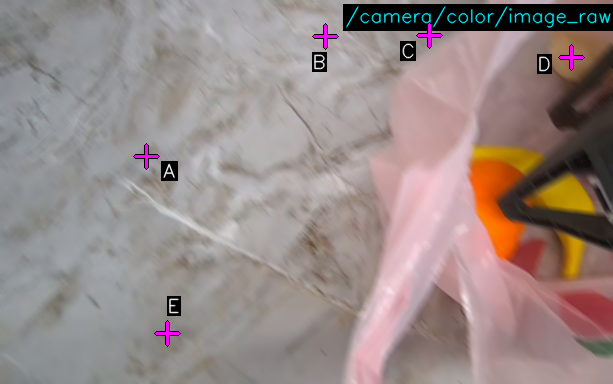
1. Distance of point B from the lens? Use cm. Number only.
44.5
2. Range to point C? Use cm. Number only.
41.1
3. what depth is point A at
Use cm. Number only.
43.3
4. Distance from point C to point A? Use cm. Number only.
30.7
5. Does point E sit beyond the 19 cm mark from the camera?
Yep.
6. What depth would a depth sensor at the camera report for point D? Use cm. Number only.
32.6
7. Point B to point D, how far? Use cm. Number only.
24.1
